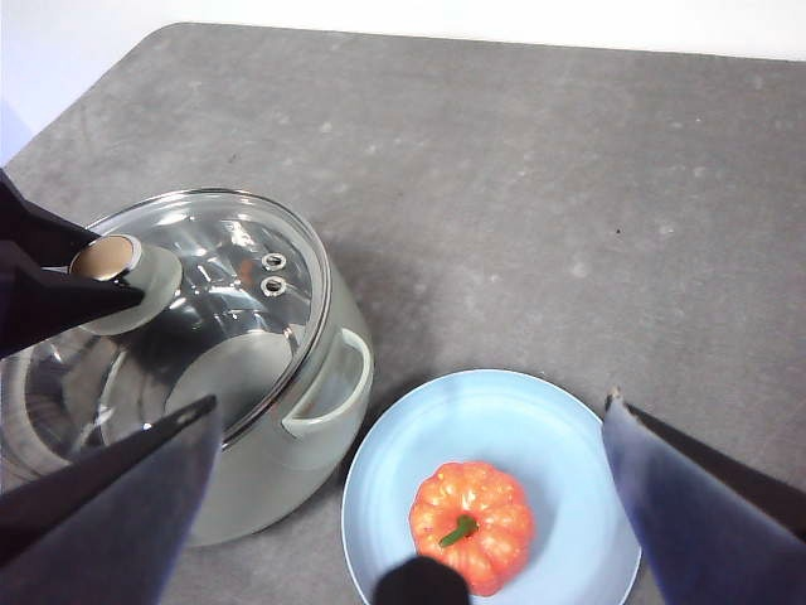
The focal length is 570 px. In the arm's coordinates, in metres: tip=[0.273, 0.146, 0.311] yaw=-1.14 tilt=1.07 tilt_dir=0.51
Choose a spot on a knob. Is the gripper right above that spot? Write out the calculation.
Knob: at (108, 259)
Spot straight below the gripper: below the picture
Error right in the picture ≈ -0.197 m
Error up in the picture ≈ 0.168 m
Picture right, in the arm's axes = (cos(yaw), sin(yaw)) = (cos(-1.14), sin(-1.14)) = (0.418, -0.909)
Picture up, in the arm's axes = (-sin(yaw), cos(yaw)) = (0.909, 0.418)
Move = error right × picture right + error up × picture up = -0.197 × (0.418, -0.909) + 0.168 × (0.909, 0.418) = (0.070, 0.249) m
Target = tip + move = (0.273, 0.146) + (0.070, 0.249) = (0.343, 0.395) m
Length of the move = √(0.070² + 0.249²) = 0.259 m
Lined up (within 0.02 m)? 0.259 ≥ 0.02, so no
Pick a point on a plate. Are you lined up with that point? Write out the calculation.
Plate: at (554, 443)
Spot straight below the gripper: below the picture
Error right in the picture ≈ 0.067 m
Error up in the picture ≈ 0.123 m
Picture right, in the arm's axes = (cos(yaw), sin(yaw)) = (cos(-1.14), sin(-1.14)) = (0.418, -0.909)
Picture up, in the arm's axes = (-sin(yaw), cos(yaw)) = (0.909, 0.418)
Move = error right × picture right + error up × picture up = 0.067 × (0.418, -0.909) + 0.123 × (0.909, 0.418) = (0.140, -0.009) m
Target = tip + move = (0.273, 0.146) + (0.140, -0.009) = (0.413, 0.137) m
Length of the move = √(0.140² + (-0.009)²) = 0.140 m
Lined up (within 0.02 m)? 0.140 ≥ 0.02, so no
